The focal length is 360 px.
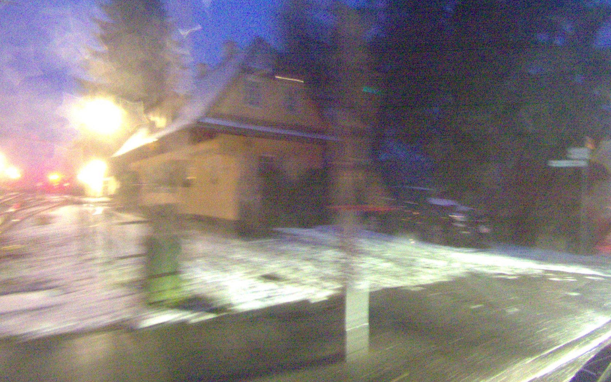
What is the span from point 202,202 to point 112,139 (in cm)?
2885

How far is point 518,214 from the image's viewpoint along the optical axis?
469 inches

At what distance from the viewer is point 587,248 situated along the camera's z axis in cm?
991

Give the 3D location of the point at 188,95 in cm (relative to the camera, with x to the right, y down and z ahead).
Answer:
(-150, -118, 461)

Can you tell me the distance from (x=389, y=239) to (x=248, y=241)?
407 cm

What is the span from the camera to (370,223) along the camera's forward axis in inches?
493

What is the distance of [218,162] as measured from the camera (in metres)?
15.7

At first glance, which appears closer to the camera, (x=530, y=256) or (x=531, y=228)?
(x=530, y=256)

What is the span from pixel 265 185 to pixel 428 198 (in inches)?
214

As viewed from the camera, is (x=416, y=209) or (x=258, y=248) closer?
(x=258, y=248)

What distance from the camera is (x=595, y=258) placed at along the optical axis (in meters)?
9.14

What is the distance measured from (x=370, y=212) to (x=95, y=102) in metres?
39.3

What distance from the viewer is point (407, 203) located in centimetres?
1138

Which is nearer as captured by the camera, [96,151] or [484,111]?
[484,111]

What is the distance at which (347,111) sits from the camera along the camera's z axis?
3398mm

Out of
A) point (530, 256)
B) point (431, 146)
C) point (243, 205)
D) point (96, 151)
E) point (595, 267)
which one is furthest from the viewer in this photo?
point (96, 151)

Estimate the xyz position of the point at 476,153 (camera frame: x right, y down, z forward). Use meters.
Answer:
(7.12, -1.51, 15.06)

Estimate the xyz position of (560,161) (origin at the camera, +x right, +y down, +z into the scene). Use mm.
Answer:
(7250, -799, 10305)

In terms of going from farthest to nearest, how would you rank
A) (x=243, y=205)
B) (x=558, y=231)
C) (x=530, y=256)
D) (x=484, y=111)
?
(x=484, y=111)
(x=243, y=205)
(x=558, y=231)
(x=530, y=256)

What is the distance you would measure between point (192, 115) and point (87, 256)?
26.6 feet

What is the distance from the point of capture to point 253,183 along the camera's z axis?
48.1ft

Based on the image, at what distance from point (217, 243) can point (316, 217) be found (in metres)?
4.94

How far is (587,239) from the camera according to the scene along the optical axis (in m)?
9.93
